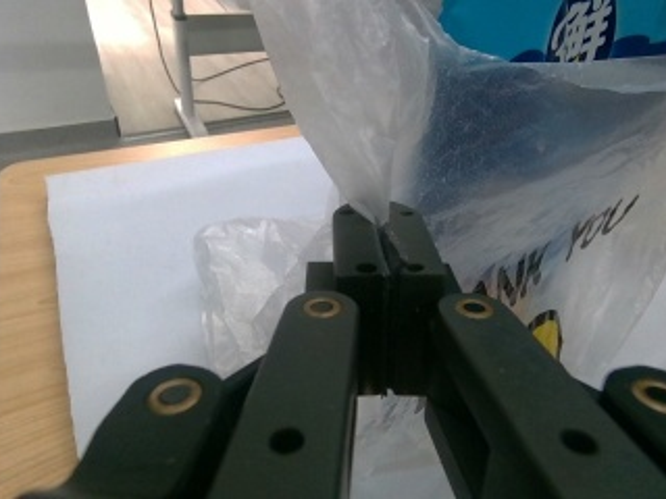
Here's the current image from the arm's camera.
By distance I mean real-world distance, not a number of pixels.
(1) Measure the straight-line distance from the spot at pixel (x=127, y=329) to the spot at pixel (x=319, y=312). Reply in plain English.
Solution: A straight line from the spot at pixel (x=127, y=329) to the spot at pixel (x=319, y=312) would be 25.6 cm long.
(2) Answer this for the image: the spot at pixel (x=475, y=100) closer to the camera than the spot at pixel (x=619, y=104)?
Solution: Yep.
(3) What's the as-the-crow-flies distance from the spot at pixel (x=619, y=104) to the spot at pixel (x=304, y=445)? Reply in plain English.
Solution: The distance of the spot at pixel (x=619, y=104) from the spot at pixel (x=304, y=445) is about 15.5 cm.
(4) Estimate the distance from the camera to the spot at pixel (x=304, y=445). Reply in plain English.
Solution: The depth of the spot at pixel (x=304, y=445) is 5.1 cm.
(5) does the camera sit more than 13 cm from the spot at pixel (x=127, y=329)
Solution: Yep.
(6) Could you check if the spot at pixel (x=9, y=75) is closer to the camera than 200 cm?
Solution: Yep.
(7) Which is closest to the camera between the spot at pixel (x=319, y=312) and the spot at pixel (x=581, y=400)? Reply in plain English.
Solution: The nearer to the camera, of the spot at pixel (x=319, y=312) and the spot at pixel (x=581, y=400), is the spot at pixel (x=581, y=400).
